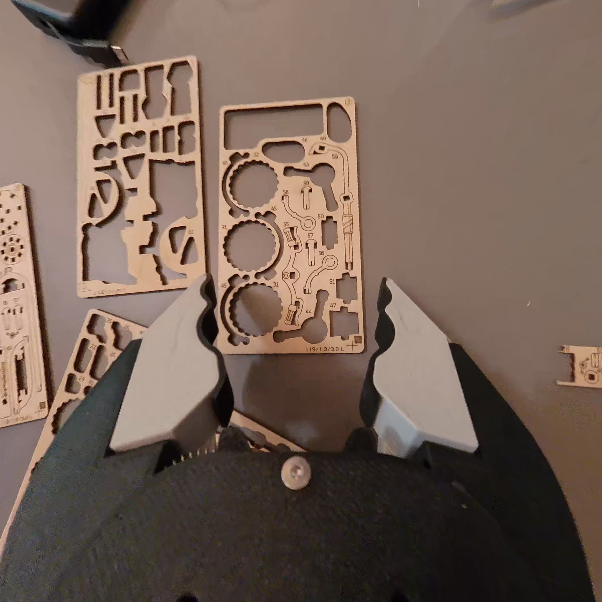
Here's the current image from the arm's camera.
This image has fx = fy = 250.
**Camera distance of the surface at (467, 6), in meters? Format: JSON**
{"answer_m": 0.167}

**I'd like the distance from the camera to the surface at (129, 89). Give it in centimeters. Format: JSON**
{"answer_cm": 18.3}

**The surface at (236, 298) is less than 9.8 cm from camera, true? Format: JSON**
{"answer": false}

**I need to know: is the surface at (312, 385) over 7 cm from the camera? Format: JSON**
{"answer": true}

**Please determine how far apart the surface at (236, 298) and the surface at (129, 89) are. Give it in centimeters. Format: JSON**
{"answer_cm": 17.3}

